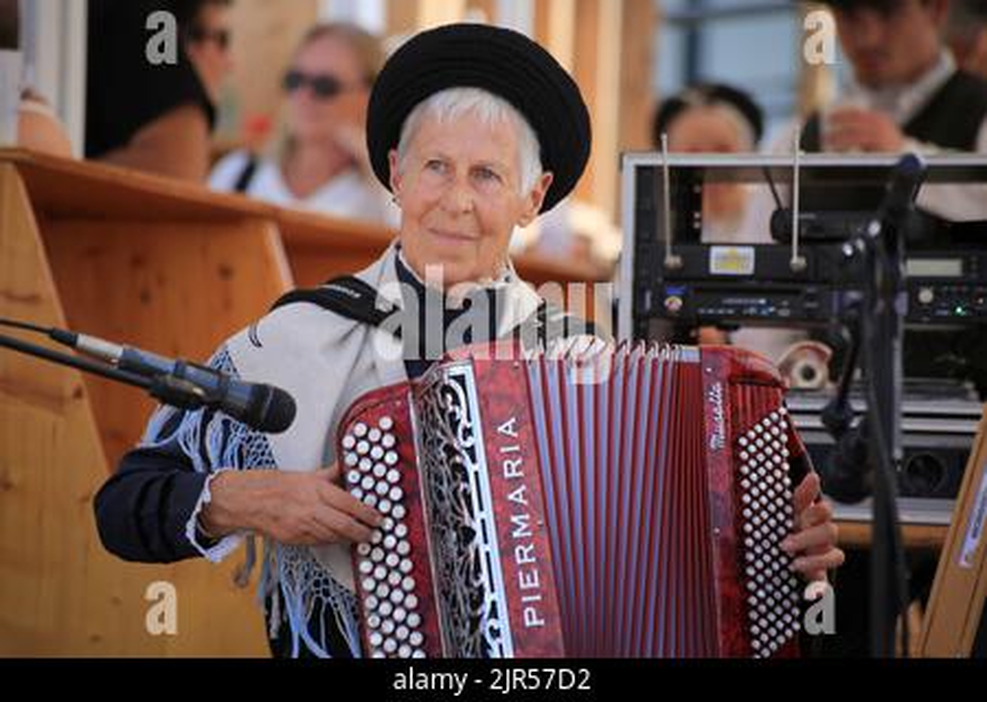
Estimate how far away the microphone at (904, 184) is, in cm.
417.4
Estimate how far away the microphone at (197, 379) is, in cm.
427.0
